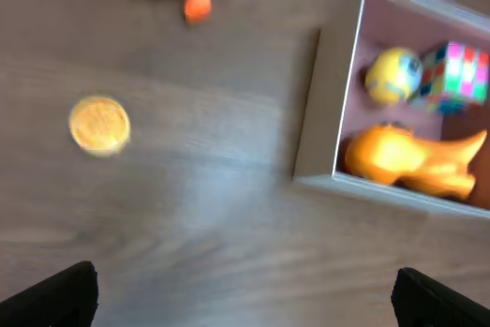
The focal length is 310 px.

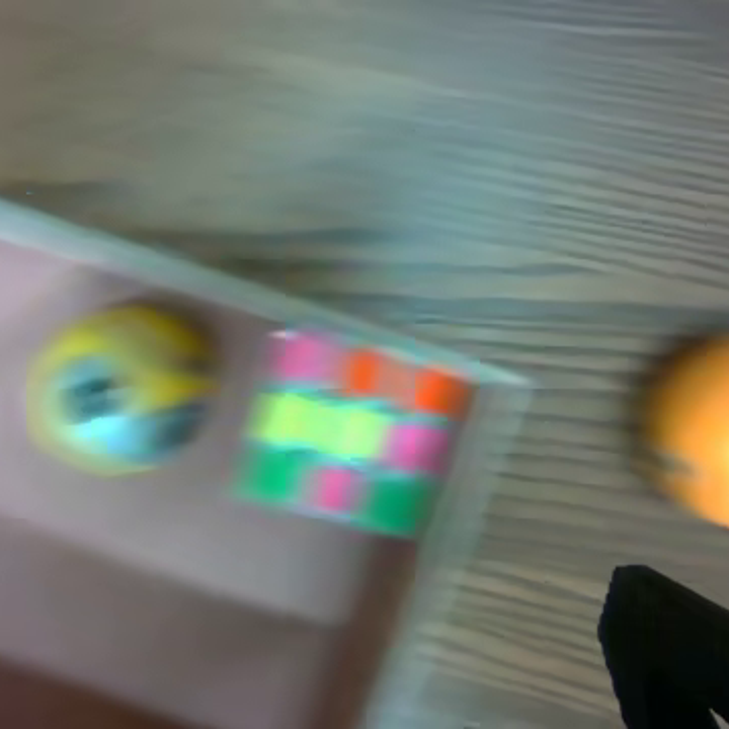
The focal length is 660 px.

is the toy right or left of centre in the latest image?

Left.

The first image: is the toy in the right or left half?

Right.

